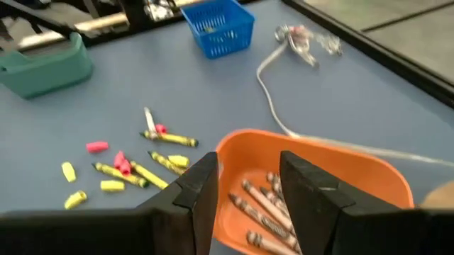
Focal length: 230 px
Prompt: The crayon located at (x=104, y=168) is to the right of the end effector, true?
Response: no

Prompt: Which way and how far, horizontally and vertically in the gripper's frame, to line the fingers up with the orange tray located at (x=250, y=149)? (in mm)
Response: 13 millimetres right; 49 millimetres down

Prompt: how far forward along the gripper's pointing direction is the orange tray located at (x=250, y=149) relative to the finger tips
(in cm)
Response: 12.2 centimetres

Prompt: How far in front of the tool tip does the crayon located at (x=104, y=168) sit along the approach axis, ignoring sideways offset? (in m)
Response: 0.156 metres

